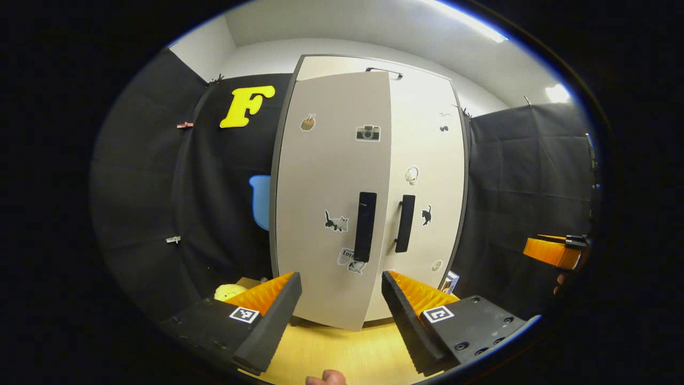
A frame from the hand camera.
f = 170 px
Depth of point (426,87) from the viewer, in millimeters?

About 368 millimeters from the camera.

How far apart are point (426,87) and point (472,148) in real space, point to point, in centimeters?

93 centimeters

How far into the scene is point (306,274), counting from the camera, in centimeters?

Estimated at 37 centimeters.

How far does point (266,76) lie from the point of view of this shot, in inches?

Somewhere near 30 inches.

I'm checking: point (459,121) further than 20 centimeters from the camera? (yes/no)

yes

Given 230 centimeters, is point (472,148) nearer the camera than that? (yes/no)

yes

